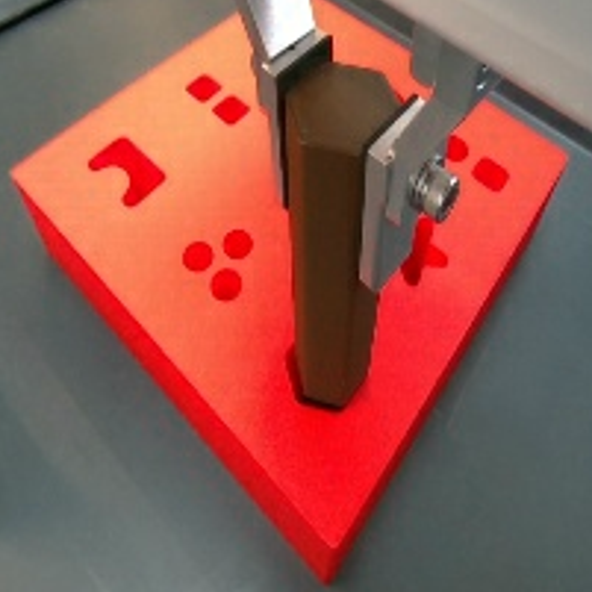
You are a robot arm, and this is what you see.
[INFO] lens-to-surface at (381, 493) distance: 0.213 m
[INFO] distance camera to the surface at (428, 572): 0.209 m
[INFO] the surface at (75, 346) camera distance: 0.265 m
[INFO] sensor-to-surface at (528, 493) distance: 0.227 m
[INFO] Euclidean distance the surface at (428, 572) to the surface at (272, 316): 0.116 m
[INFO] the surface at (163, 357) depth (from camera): 0.212 m
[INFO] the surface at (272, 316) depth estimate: 0.216 m
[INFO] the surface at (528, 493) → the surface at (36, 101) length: 0.397 m
